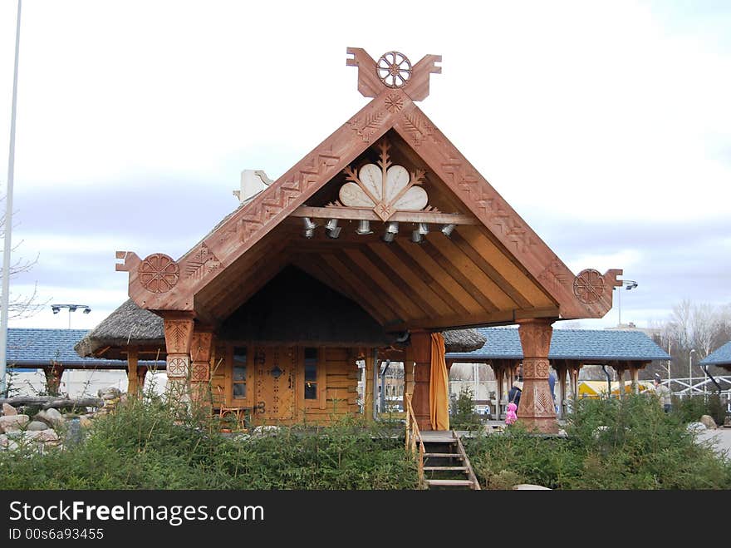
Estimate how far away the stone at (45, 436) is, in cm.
1308.2
